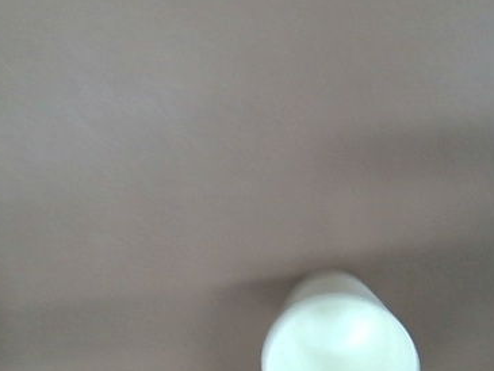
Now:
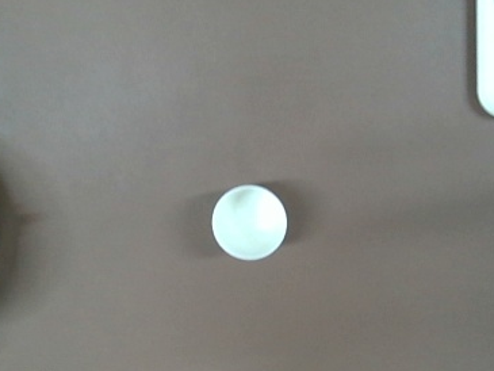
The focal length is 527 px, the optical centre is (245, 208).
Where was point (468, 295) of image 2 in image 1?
out of view
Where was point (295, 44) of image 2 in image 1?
[434, 14]
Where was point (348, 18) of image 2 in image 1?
out of view
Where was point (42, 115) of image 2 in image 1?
out of view
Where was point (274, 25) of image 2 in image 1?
out of view
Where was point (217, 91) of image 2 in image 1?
[282, 95]
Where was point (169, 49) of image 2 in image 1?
[200, 15]
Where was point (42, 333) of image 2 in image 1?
out of view
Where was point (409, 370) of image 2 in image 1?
out of view
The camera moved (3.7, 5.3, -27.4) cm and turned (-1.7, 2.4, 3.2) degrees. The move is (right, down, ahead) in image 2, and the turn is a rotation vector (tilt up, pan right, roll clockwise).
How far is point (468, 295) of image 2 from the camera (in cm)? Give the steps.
Match in image 1: out of view, so can't triangulate
Estimated depth ≈ 63.5 cm
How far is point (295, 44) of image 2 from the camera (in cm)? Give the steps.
Match in image 1: (434, 14)
Lens distortion: small
Corrected for the turn = (434, 14) rotated by (1.7, -2.4, -3.2) degrees = (400, -11)
Disparity in x = 400 − 295 = 105 px
Pixels from centre = 400 − 245 = 155 px
Depth = (focal length × move right − pixels from centre × move ahead) ÷ disparity = (527 × 3.7 − 155 × (-27.4)) ÷ 105 = (1949.9 − (-4247)) ÷ 105 = 6196.9 ÷ 105 = 59.0 cm
